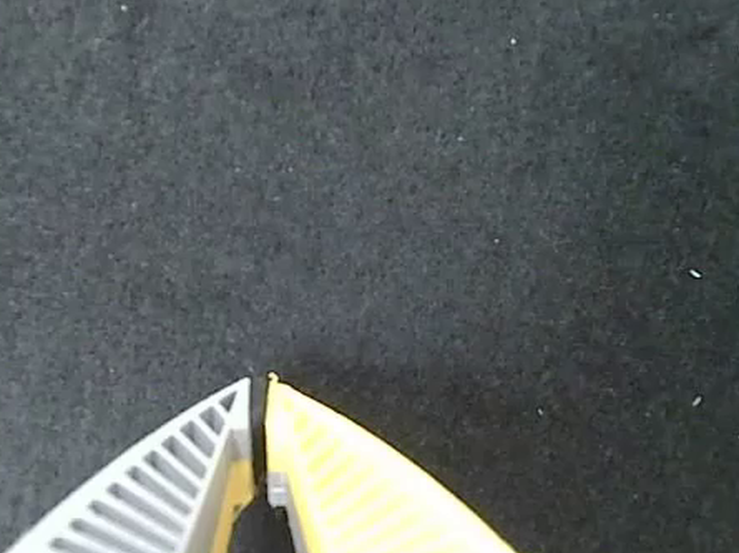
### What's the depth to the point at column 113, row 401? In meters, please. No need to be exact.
Approximately 0.15 meters

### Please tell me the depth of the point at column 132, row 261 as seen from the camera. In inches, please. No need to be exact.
Approximately 6 inches

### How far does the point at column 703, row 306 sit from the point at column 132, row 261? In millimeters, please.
Approximately 115 millimeters

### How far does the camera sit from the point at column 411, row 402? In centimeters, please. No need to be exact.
Approximately 15 centimeters

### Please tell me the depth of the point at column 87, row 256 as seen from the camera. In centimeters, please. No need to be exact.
Approximately 15 centimeters

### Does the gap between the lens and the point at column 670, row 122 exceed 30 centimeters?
No

